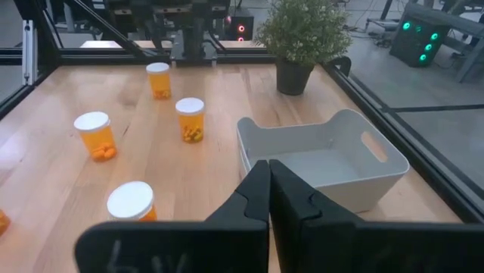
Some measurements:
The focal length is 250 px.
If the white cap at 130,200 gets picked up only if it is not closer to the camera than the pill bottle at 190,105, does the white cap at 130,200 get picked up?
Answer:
No.
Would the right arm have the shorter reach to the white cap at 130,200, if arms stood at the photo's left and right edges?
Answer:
No.
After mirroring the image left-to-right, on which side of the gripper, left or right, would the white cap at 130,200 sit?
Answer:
Right.
